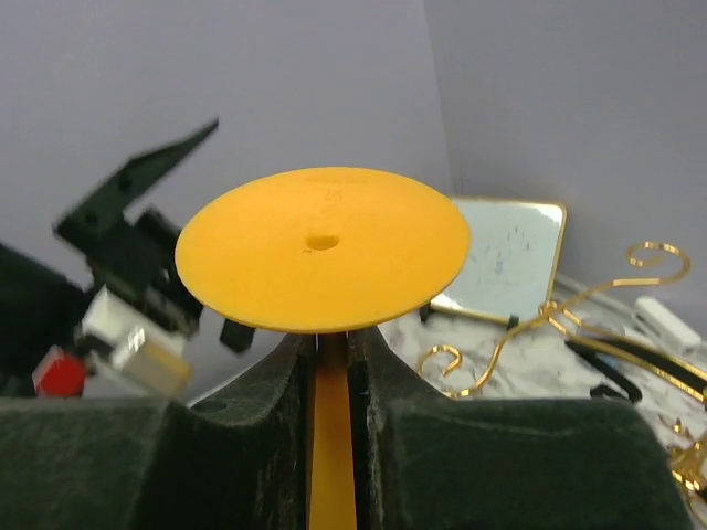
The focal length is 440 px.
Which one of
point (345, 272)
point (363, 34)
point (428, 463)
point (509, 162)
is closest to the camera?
point (428, 463)

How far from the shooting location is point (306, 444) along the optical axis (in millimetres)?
101

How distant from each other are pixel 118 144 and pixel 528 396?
642 mm

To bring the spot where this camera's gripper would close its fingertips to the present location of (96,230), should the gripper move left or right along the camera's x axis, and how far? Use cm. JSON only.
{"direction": "left", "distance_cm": 14.3}

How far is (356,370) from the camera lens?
95 millimetres

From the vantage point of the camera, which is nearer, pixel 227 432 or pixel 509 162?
pixel 227 432

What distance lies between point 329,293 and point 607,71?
0.601 metres

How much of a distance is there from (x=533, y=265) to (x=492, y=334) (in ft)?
0.416

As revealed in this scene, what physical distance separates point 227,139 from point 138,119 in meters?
0.119

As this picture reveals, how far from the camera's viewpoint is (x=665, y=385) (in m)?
0.555

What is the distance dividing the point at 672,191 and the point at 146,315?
611 millimetres

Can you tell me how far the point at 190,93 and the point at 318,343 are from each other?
57.4cm

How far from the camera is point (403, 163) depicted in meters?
0.828

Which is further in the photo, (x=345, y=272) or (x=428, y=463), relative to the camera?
(x=345, y=272)

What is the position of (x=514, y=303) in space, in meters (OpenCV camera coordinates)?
(0.249, 0.057, 0.681)

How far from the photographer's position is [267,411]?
0.069m

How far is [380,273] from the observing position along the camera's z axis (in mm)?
100

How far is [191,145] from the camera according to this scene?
0.968ft

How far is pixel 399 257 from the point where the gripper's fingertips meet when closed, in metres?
0.052

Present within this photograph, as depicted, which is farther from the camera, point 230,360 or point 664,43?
point 230,360

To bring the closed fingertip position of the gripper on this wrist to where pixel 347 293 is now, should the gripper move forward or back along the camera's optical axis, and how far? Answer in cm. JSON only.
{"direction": "back", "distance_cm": 5.4}

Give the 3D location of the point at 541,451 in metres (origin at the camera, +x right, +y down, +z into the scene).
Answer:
(0.014, 0.014, 0.032)

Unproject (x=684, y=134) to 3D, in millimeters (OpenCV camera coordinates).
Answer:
(383, -155, 500)

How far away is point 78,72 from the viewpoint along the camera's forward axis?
0.514 metres

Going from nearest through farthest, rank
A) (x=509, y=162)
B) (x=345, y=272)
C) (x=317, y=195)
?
1. (x=345, y=272)
2. (x=317, y=195)
3. (x=509, y=162)

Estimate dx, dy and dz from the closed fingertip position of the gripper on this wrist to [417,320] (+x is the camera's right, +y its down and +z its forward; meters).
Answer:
(0.115, 0.076, 0.615)

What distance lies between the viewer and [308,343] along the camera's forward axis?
11.4cm
